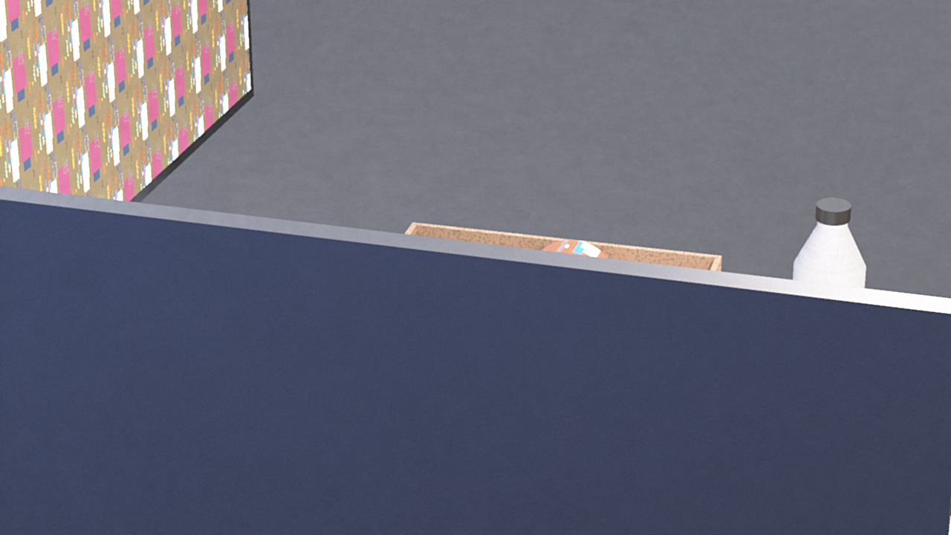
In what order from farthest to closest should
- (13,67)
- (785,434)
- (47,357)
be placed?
(13,67)
(47,357)
(785,434)

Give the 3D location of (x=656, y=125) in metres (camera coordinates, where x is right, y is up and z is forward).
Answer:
(0.383, 0.300, 5.224)

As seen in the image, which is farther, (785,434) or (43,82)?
(43,82)

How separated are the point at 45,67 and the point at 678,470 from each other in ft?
2.448

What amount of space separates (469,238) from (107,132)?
36.9 cm

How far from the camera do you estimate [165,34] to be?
229.4 centimetres

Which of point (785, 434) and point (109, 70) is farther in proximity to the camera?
point (109, 70)

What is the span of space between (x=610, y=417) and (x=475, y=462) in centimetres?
10.3

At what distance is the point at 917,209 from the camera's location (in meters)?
4.835

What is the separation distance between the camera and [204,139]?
95.22 inches

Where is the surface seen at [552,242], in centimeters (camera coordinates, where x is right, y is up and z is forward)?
(7.3, 2.4, 233.3)

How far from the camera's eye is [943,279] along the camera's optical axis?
455.3 cm

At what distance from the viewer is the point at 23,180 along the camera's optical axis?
2055 millimetres

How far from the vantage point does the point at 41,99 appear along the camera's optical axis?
2068mm

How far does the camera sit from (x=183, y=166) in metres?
5.035

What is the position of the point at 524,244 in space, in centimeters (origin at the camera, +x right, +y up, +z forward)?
(4.6, 2.2, 234.1)

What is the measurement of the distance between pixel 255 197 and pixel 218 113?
2460 millimetres

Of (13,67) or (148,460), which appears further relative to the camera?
(13,67)

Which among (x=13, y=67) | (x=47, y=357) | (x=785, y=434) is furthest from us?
(x=13, y=67)

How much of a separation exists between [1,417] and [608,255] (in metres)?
0.760

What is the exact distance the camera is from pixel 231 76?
96.96 inches

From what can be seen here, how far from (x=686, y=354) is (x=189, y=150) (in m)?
0.941

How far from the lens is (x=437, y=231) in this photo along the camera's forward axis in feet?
7.741
